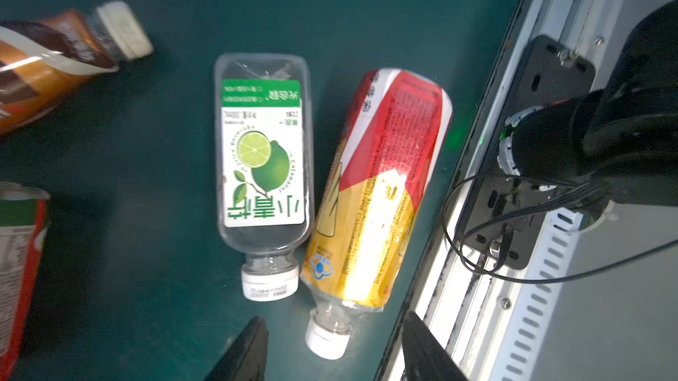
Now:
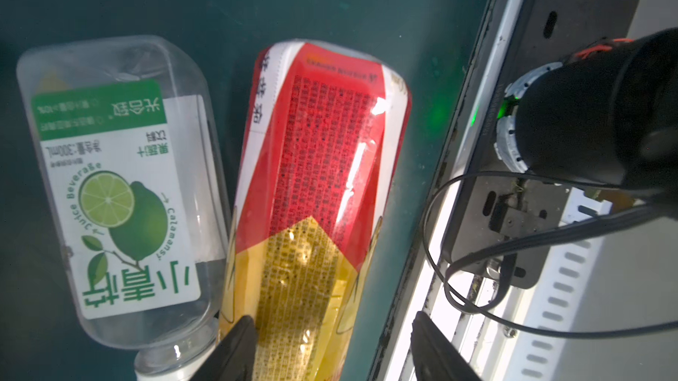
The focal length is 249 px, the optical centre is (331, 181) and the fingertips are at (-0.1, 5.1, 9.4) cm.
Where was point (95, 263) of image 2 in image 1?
[239, 189]
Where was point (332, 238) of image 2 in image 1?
[405, 185]
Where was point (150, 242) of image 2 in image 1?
[276, 180]
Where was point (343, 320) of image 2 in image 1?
[402, 246]
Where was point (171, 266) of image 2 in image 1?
[287, 198]
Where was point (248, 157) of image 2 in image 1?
[356, 131]
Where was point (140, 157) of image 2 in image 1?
[279, 125]
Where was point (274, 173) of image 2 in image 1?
[376, 140]
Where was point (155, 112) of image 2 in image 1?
[294, 99]
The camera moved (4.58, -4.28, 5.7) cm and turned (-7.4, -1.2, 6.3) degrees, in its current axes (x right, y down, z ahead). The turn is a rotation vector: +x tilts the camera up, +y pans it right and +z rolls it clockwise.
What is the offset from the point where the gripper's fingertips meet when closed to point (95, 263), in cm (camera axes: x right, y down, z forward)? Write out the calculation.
Same point in image 1: (239, 189)
Lens distortion: small
Corrected for the turn = (239, 189) rotated by (7.4, 1.2, -6.3) degrees = (244, 167)
Parallax in x = 244 - 95 = 149 px
Pixels from centre = 244 - 331 = -87 px
Depth = (focal length * move right - pixels from centre * move ahead) / parallax = (249 * 4.58 - (-87) * 5.7) / 149 = (1140.42 - (-495.9)) / 149 = 1636.32 / 149 = 11.0 cm
Right of the camera ≈ -10.4 cm
Down from the camera ≈ 3.3 cm
From the fingertips = (right, down, depth) - fingertips = (-10.4, 3.3, 11.0) - (-0.1, 5.1, 9.4) = (-10.3, -1.8, 1.6) cm
Is that point where the fingertips would close? no
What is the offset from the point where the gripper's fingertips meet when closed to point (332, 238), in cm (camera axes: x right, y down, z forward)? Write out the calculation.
Same point in image 1: (405, 185)
Lens distortion: small
Corrected for the turn = (405, 185) rotated by (7.4, 1.2, -6.3) degrees = (410, 144)
Parallax in y = 144 - 238 = -94 px
Pixels from centre = 144 - 181 = -37 px
Depth = (focal length * move down - pixels from centre * move ahead) / parallax = (249 * (-4.28) - (-37) * 5.7) / (-94) = (-1065.72 - (-210.9)) / (-94) = -854.82 / (-94) = 9.1 cm
Right of the camera = (x - centre x) * depth / focal length = (332 - 331) * 9.1 / 249 = 0.0 cm
Down from the camera = (y - centre y) * depth / focal length = (238 - 181) * 9.1 / 249 = 2.1 cm
From the fingertips = (right, down, depth) - fingertips = (0.0, 2.1, 9.1) - (-0.1, 5.1, 9.4) = (0.1, -3.0, -0.3) cm
Is that point where the fingertips would close? no
